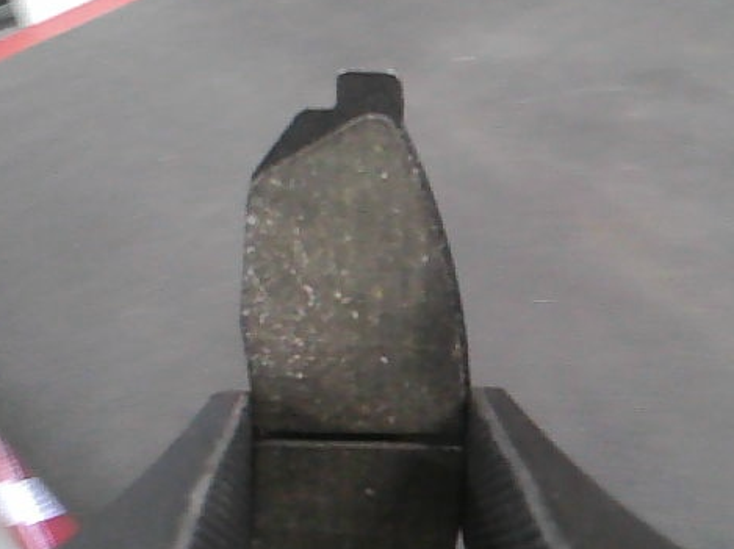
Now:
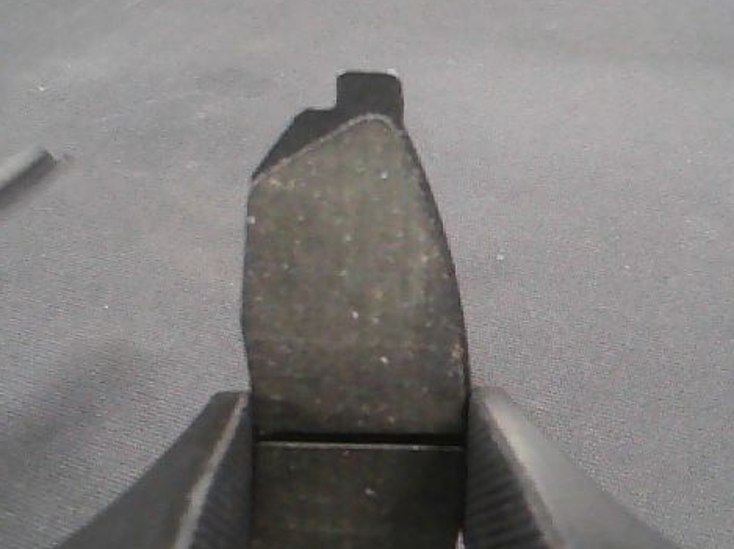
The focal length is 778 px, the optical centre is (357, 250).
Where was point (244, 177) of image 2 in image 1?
[692, 193]
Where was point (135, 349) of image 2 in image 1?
[582, 353]
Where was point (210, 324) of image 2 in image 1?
[665, 348]
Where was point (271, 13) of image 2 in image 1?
[708, 15]
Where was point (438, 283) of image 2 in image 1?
moved
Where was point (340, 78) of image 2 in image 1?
moved
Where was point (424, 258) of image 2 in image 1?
moved
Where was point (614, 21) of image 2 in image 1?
out of view
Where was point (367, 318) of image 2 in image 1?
moved
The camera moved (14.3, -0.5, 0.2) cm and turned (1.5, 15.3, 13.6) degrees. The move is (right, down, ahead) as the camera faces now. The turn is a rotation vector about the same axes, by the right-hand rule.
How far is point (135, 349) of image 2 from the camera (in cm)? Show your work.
In image 1: (582, 353)
Lens distortion: small
With the camera's turn undone = (582, 353) rotated by (-1.5, -15.3, -13.6) degrees = (390, 339)
Parallax in x = 390 - 135 = 255 px
Pixels from centre = 390 - 357 = 33 px
Depth = (focal length × move right - pixels from centre × move ahead) / parallax = (778 × 14.3 - 33 × 0.2) / 255 = (11125.4 - 6.6) / 255 = 11118.8 / 255 = 43.6 cm
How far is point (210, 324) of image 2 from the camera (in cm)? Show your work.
In image 1: (665, 348)
Lens distortion: small
With the camera's turn undone = (665, 348) rotated by (-1.5, -15.3, -13.6) degrees = (460, 315)
Parallax in x = 460 - 210 = 250 px
Pixels from centre = 460 - 357 = 103 px
Depth = (focal length × move right - pixels from centre × move ahead) / parallax = (778 × 14.3 - 103 × 0.2) / 250 = (11125.4 - 20.6) / 250 = 11104.8 / 250 = 44.4 cm
